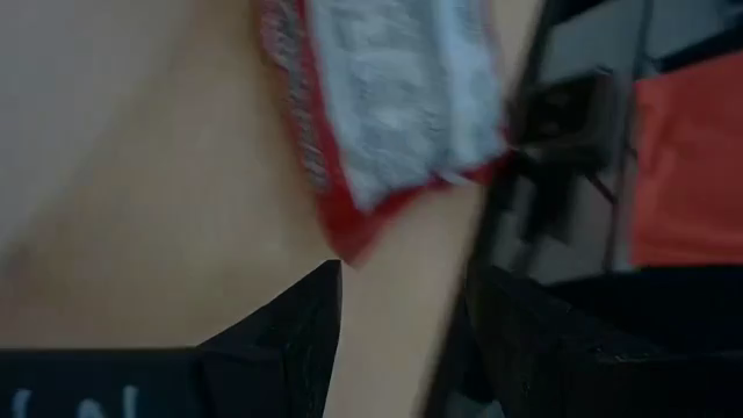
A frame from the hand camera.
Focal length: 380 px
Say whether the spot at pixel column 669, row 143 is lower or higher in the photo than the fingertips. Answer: The spot at pixel column 669, row 143 is higher in the photo.
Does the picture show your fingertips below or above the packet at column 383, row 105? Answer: The fingertips appear below the packet at column 383, row 105 in the picture.
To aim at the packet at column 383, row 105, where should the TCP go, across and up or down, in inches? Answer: Go 0 inches to the left and 2 inches up.
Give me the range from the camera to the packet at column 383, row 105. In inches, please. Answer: About 5 inches from the camera.
